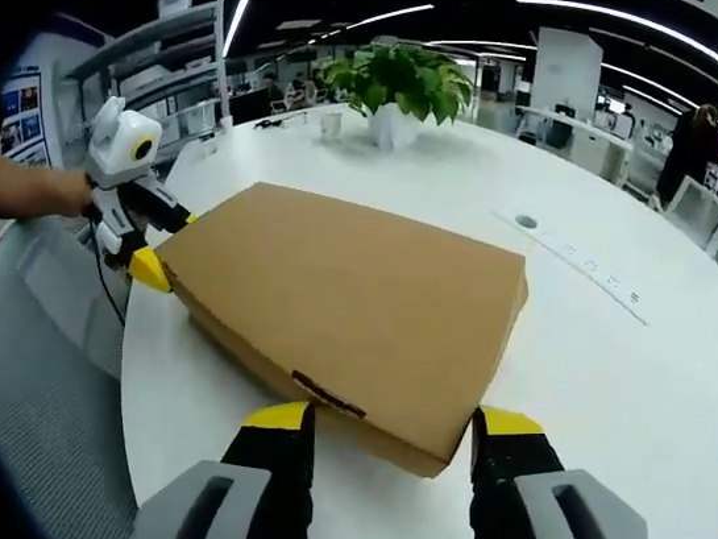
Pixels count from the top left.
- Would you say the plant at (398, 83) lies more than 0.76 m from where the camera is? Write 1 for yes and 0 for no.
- 0
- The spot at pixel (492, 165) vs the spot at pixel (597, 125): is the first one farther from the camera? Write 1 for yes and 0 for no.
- 0
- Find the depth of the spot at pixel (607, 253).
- 0.316 m
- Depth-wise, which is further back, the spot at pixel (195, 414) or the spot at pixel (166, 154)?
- the spot at pixel (166, 154)
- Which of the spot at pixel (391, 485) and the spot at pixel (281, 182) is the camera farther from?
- the spot at pixel (281, 182)
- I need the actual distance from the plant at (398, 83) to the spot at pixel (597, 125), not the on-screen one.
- 5.247 m
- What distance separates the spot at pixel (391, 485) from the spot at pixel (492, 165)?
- 0.673 m
